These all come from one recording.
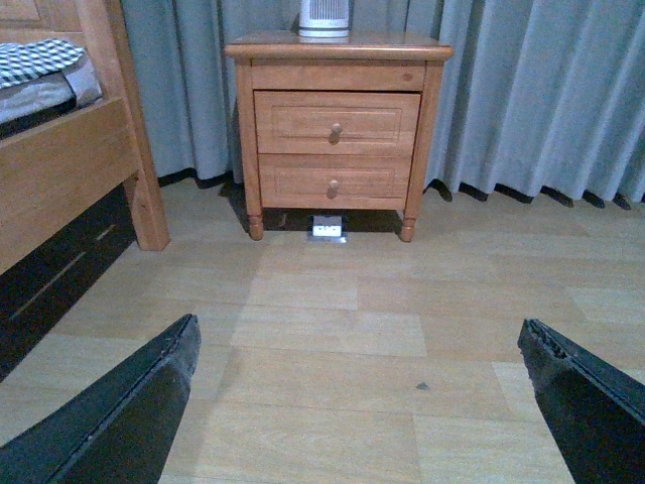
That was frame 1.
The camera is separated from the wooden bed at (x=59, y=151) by 68 centimetres.
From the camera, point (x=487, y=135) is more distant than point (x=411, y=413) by 54 centimetres.
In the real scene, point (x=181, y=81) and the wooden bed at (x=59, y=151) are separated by 58 centimetres, point to point.
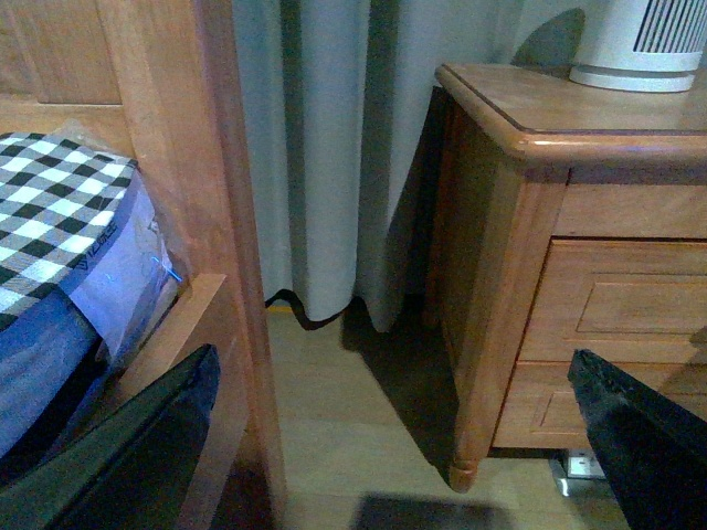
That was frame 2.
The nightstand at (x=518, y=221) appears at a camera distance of 36 centimetres.
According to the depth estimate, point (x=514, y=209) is 36 centimetres from the camera.
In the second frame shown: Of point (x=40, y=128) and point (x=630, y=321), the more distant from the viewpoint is point (x=630, y=321).
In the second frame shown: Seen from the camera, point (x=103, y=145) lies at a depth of 29 centimetres.
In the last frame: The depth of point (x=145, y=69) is 25 centimetres.
